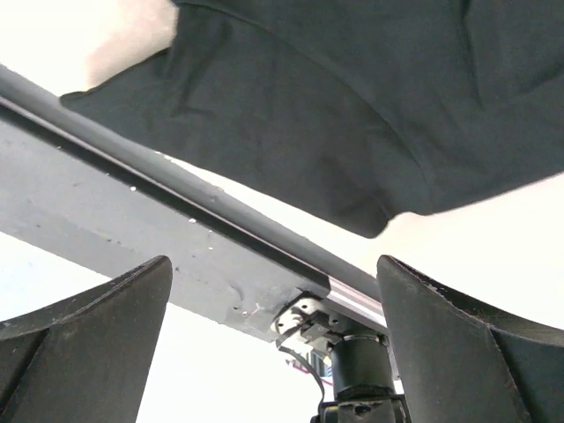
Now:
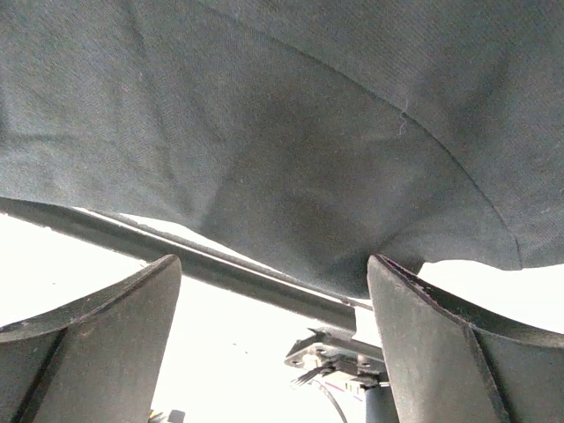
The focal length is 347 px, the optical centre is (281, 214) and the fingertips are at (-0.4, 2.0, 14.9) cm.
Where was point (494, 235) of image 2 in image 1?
[421, 186]
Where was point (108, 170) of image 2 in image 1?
[223, 136]
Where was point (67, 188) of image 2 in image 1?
[192, 146]
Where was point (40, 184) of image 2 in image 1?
[179, 141]
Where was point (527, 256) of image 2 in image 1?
[436, 203]
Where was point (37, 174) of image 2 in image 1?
[181, 133]
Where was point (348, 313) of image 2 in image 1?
[324, 277]
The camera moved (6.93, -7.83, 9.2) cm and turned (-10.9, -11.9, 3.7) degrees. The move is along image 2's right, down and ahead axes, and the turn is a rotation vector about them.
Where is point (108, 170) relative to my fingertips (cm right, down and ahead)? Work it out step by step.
In image 1: (223, 136)
Lens distortion: small
Without the rotation = (223, 136) rotated by (10.9, 11.9, -3.7) degrees = (287, 66)
Parallax in x = 287 - 108 = 179 px
Pixels from centre = 287 - 281 = 6 px
Depth = (focal length × move right - pixels from centre × move ahead) / parallax = (347 × 6.93 - 6 × 9.2) / 179 = (2404.71 - 55.2) / 179 = 2349.51 / 179 = 13.1 cm
Right of the camera = (x - centre x) × depth / focal length = (108 - 281) × 13.1 / 347 = -6.5 cm
Down from the camera = (y - centre y) × depth / focal length = (170 - 214) × 13.1 / 347 = -1.7 cm
From the fingertips = (right, down, depth) - fingertips = (-6.5, -1.7, 13.1) - (-0.4, 2.0, 14.9) = (-6.1, -3.7, -1.8) cm
Would closing now pinch that exact spot? no
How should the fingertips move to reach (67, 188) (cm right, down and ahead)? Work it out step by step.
In image 1: (192, 146)
Lens distortion: small
Without the rotation = (192, 146) rotated by (10.9, 11.9, -3.7) degrees = (257, 81)
Parallax in x = 257 - 67 = 190 px
Pixels from centre = 257 - 281 = -24 px
Depth = (focal length × move right - pixels from centre × move ahead) / parallax = (347 × 6.93 - (-24) × 9.2) / 190 = (2404.71 - (-220.8)) / 190 = 2625.51 / 190 = 13.8 cm
Right of the camera ≈ -8.7 cm
Down from the camera ≈ -1.1 cm
From the fingertips = (right, down, depth) - fingertips = (-8.7, -1.1, 13.8) - (-0.4, 2.0, 14.9) = (-8.3, -3.1, -1.1) cm
Would closing now pinch that exact spot? no
